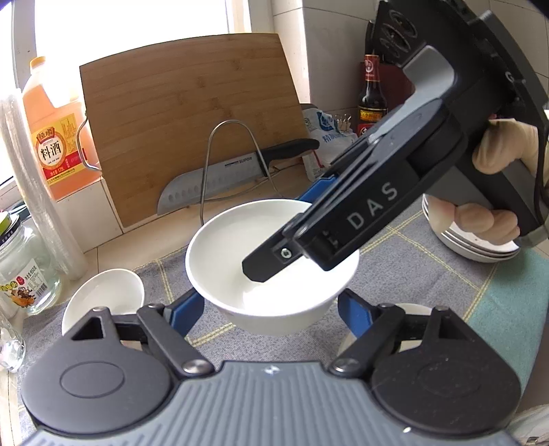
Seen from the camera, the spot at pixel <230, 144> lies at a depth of thirty-seven centimetres.
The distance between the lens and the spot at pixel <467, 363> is five centimetres.
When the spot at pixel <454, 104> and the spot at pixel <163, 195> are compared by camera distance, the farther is the spot at pixel <163, 195>.
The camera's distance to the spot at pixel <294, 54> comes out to forty-six centimetres.
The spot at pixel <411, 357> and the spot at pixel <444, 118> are eight centimetres apart.
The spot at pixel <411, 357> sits six centimetres from the camera.
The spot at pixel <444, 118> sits seven centimetres from the camera.
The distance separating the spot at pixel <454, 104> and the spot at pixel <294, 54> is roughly fifty-two centimetres.
